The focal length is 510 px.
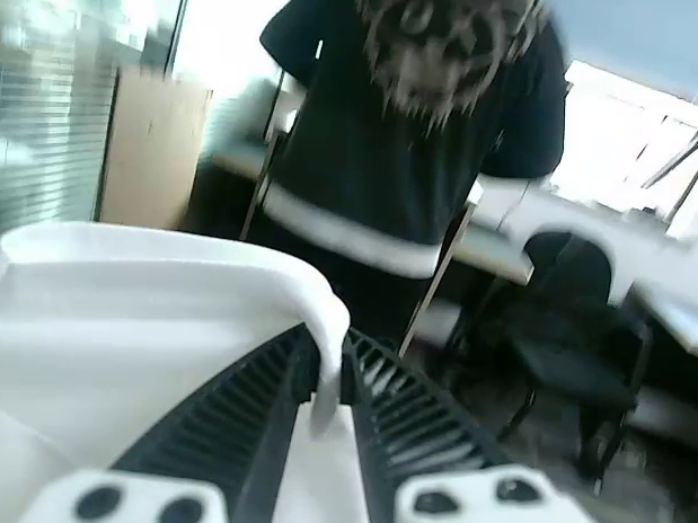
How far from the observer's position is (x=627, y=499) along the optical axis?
6.042 feet

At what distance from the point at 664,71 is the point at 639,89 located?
0.112 m

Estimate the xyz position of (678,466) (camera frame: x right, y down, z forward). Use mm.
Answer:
(1412, 878, 2156)

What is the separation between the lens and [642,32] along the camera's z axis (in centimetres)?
206.5

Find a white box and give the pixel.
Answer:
(132, 297)

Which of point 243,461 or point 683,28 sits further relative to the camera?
point 683,28

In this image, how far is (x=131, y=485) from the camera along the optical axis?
0.074 metres

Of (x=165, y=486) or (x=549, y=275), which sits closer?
(x=165, y=486)

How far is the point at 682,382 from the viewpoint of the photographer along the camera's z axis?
222.3cm

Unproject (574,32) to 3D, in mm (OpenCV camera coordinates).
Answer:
(941, -958, 2117)

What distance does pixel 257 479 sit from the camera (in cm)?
8.7

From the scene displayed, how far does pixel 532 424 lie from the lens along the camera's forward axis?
2.079 meters

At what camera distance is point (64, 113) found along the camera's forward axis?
0.928 meters

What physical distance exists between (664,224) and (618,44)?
2.638 feet

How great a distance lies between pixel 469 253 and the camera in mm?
1702

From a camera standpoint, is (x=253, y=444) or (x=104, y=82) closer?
(x=253, y=444)

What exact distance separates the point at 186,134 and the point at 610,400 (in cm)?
165.1

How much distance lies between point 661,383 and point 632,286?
1.459ft
